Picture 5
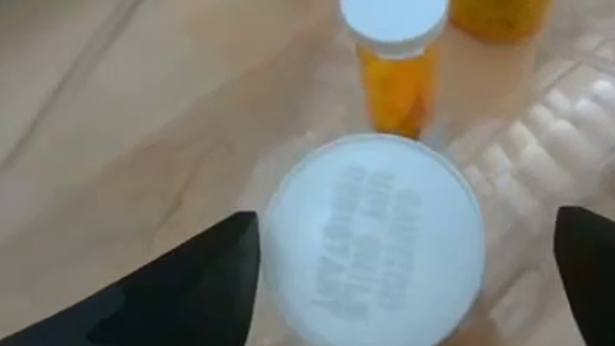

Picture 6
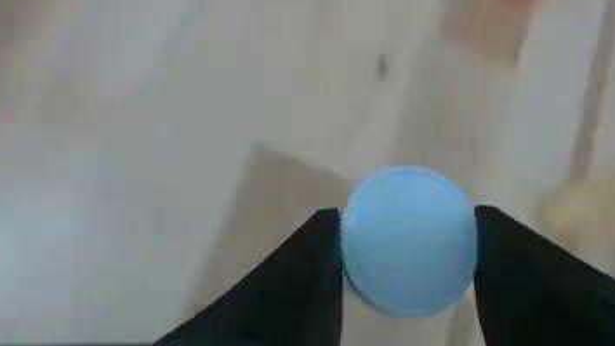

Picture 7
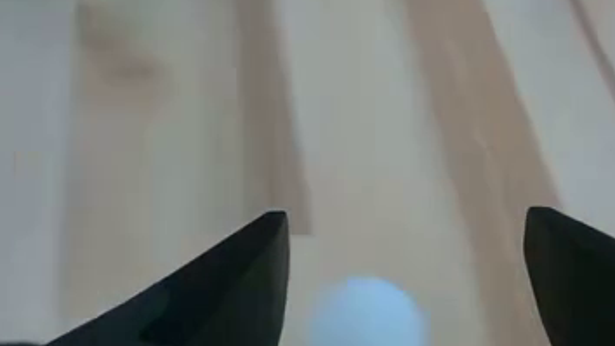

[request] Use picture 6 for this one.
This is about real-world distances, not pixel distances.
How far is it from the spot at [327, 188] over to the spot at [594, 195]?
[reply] 98 millimetres
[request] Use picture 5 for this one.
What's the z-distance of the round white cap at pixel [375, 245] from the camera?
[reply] 116 millimetres
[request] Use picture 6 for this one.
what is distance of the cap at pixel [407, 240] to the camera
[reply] 102 millimetres
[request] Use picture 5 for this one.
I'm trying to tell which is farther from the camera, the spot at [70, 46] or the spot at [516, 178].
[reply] the spot at [70, 46]
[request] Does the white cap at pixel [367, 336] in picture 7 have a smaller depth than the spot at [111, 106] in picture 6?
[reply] yes
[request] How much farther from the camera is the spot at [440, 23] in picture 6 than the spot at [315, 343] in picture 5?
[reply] 124 millimetres
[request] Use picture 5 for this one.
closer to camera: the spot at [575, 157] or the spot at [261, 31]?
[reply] the spot at [575, 157]
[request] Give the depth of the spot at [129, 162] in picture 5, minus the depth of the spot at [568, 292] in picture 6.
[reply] 140 millimetres
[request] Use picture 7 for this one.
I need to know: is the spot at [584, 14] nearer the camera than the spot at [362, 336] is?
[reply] no
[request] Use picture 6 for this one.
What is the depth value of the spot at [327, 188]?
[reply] 214 millimetres
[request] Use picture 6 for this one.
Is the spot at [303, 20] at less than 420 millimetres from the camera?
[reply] yes
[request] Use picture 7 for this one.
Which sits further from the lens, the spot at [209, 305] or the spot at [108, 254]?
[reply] the spot at [108, 254]
